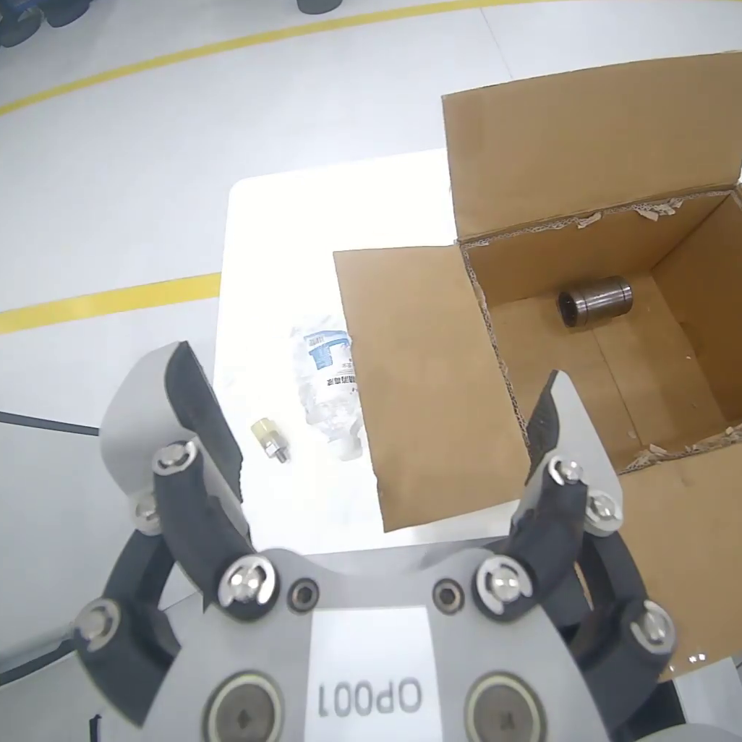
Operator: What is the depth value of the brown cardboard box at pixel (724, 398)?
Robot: 39.7 centimetres
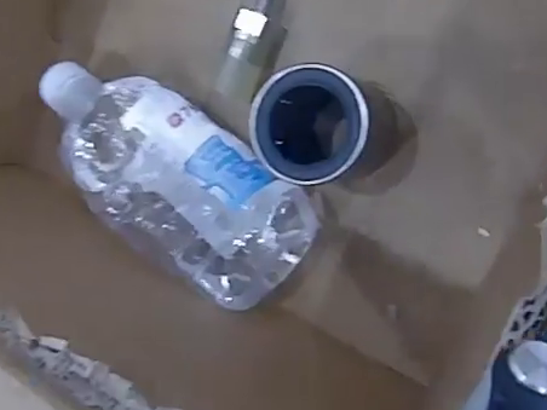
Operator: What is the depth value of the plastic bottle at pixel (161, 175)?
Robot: 31.8 centimetres
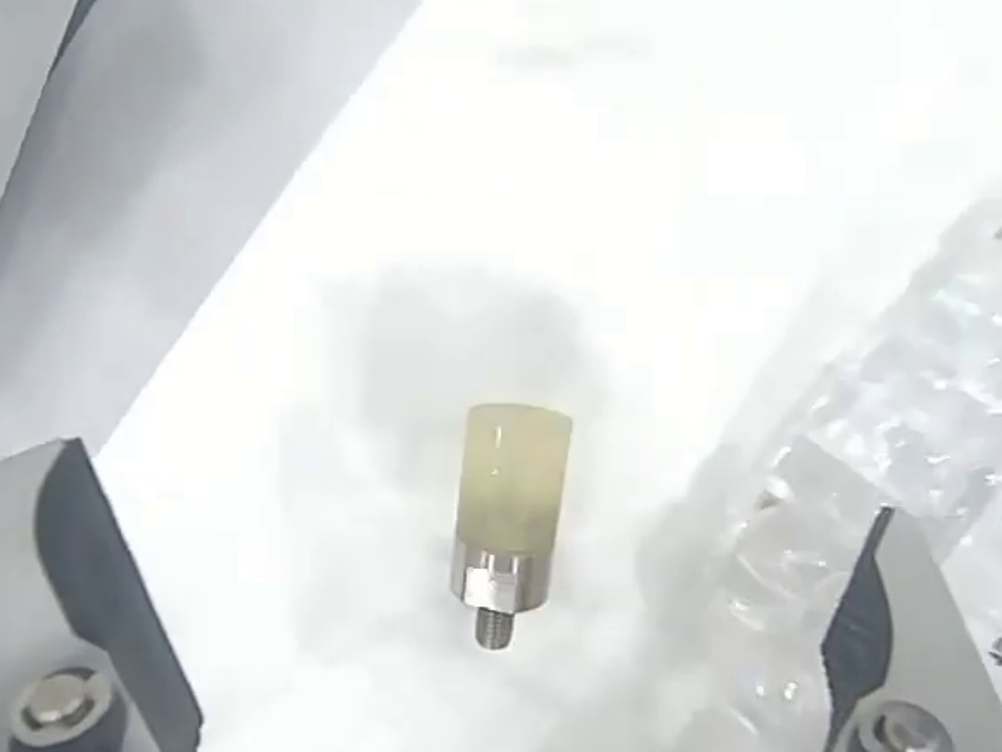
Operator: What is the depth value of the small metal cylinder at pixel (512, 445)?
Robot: 18.7 centimetres
